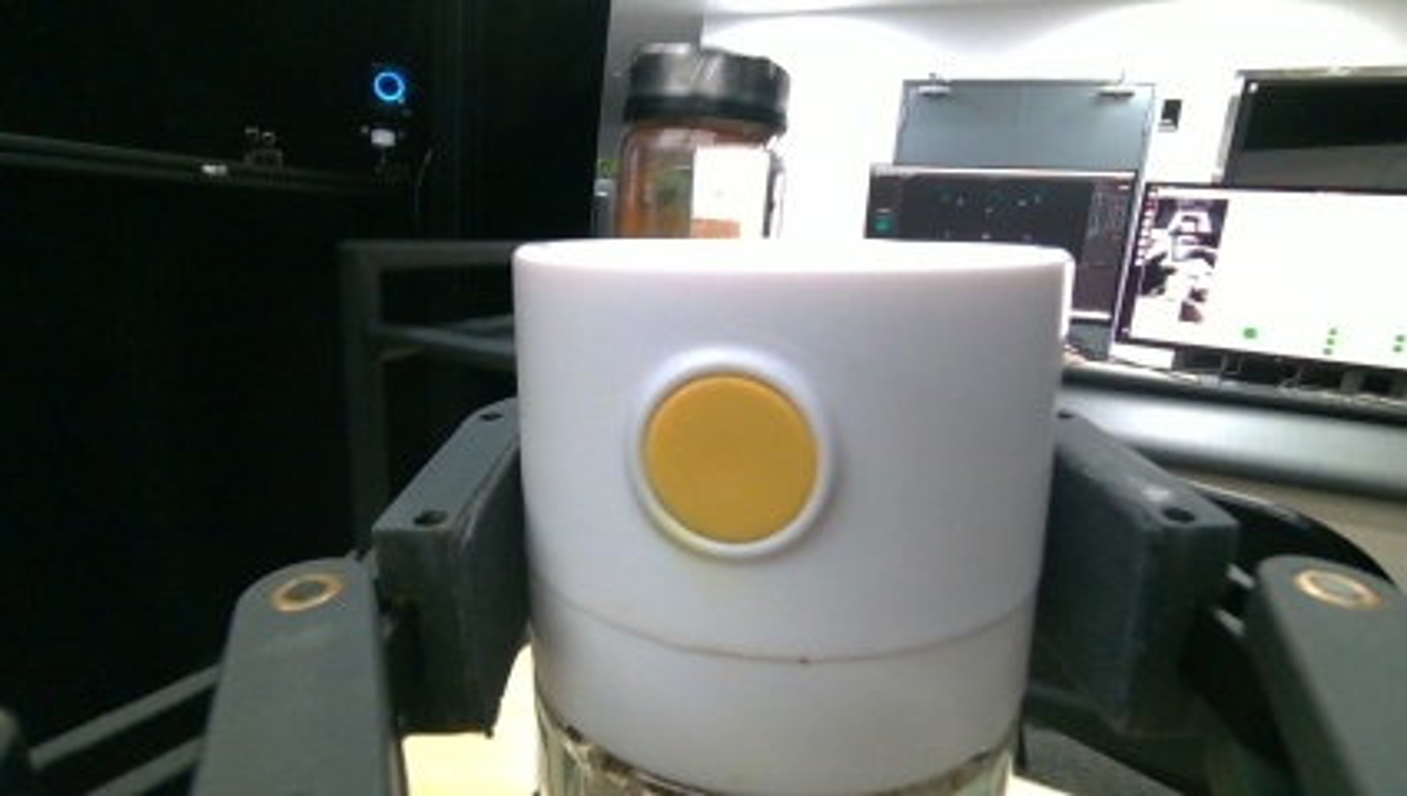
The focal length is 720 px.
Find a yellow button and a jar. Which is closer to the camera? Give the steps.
Yellow button: at (731, 439), depth ~ 5.9 cm
Jar: at (705, 104), depth ~ 23.0 cm
Comparison: 5.9 < 23.0
Closer to the camera: yellow button
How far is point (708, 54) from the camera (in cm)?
23.0
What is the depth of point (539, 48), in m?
1.50
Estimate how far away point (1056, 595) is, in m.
0.08
